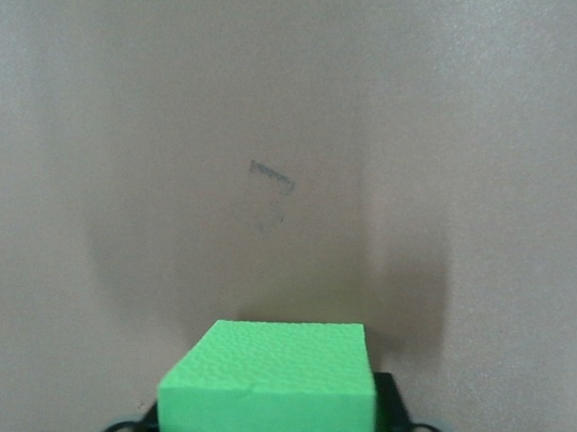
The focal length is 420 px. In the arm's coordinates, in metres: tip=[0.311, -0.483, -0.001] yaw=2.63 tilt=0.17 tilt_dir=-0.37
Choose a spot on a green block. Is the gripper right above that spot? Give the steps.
Green block: pixel (268, 410)
Where the gripper would land: (284, 405)
Offset right in the image: about 0.009 m, ignoring height (the point only appears left of the landing spot because of the viewpoint)
Offset up in the image: about 0.027 m
Image right, in the arm's axes = (cos(yaw), sin(yaw)) = (cos(2.63), sin(2.63)) = (-0.872, 0.490)
Image up, in the arm's axes = (-sin(yaw), cos(yaw)) = (-0.490, -0.872)
Move = offset right * image right + offset up * image up = 0.009 * (-0.872, 0.490) + 0.027 * (-0.490, -0.872) = (-0.021, -0.019) m
Target = tip + move = (0.311, -0.483) + (-0.021, -0.019) = (0.290, -0.502) m
Length of the move = sqrt((-0.021)^2 + (-0.019)^2) = 0.028 m
Lined up (within 0.02 m)? 0.028 >= 0.02, so no
